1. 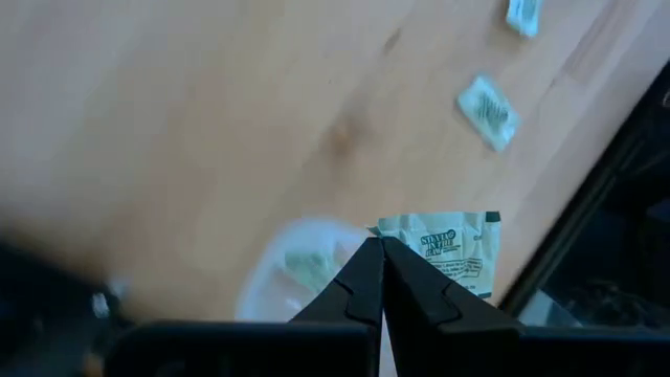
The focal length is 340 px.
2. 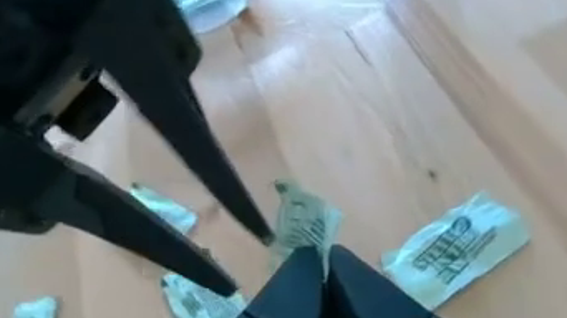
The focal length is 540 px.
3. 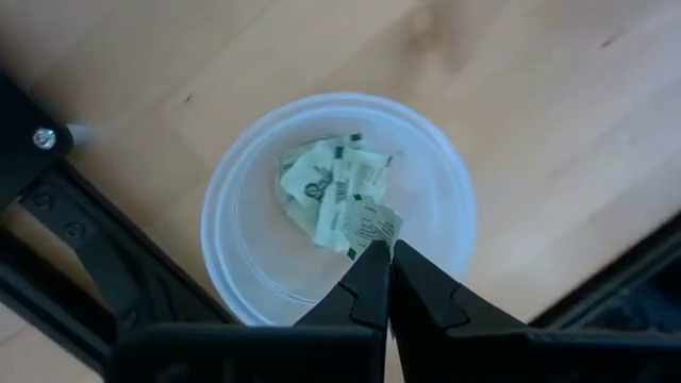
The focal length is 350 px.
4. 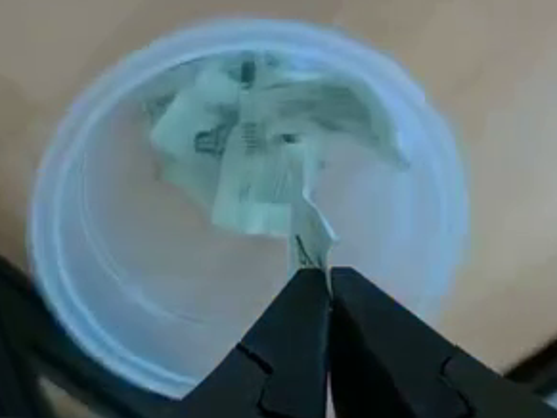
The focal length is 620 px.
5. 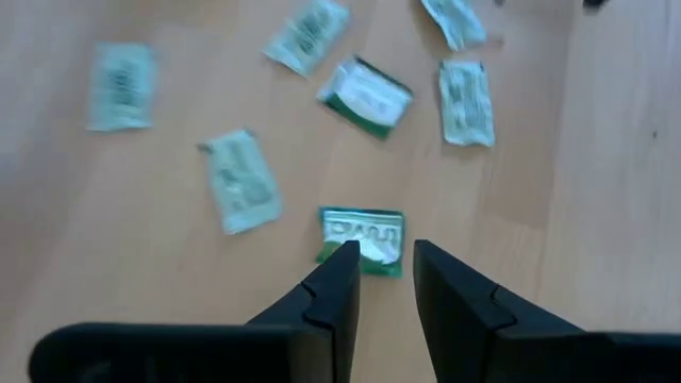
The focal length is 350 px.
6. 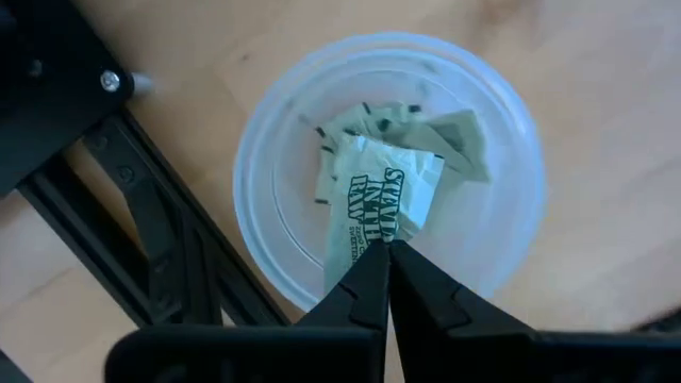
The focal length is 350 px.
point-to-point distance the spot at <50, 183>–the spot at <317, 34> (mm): 171
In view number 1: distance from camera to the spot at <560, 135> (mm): 314
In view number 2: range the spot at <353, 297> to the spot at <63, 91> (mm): 117
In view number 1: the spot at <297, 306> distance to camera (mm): 278
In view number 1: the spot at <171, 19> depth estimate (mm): 222
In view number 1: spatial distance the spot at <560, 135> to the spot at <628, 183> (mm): 91
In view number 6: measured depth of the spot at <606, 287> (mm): 221
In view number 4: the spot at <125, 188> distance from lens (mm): 230
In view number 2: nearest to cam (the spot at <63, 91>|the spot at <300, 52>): spot at <63, 91>
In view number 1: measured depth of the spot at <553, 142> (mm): 313
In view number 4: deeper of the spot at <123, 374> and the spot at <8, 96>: spot at <8, 96>
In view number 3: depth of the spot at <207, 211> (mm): 124
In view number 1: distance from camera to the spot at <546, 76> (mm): 298
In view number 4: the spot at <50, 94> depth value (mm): 214
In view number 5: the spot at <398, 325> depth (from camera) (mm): 195
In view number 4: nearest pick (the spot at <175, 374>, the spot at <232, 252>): spot at <175, 374>
